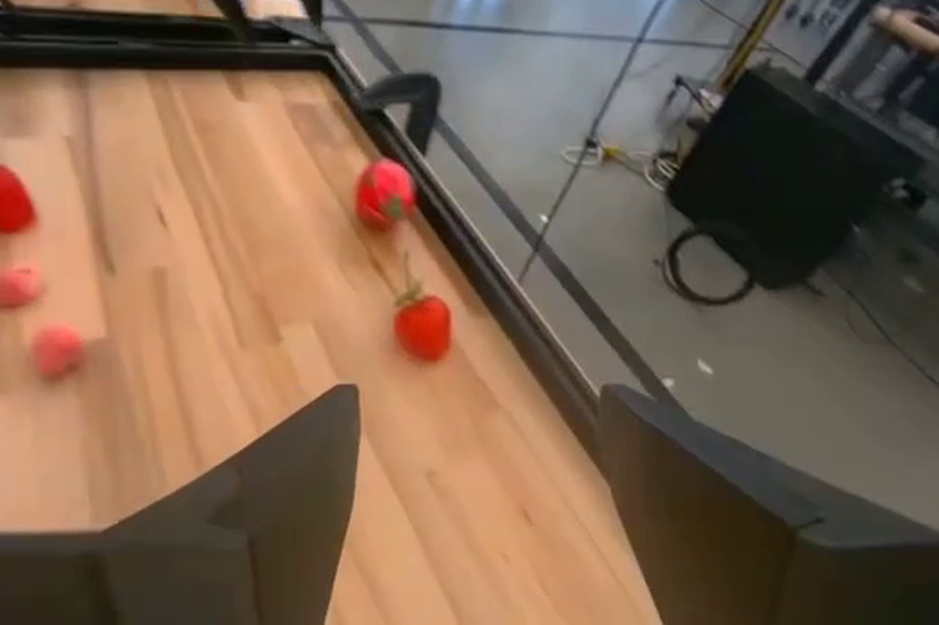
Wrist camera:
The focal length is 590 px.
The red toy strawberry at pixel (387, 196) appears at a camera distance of 44.6 cm.
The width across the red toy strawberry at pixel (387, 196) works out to 4.3 cm.
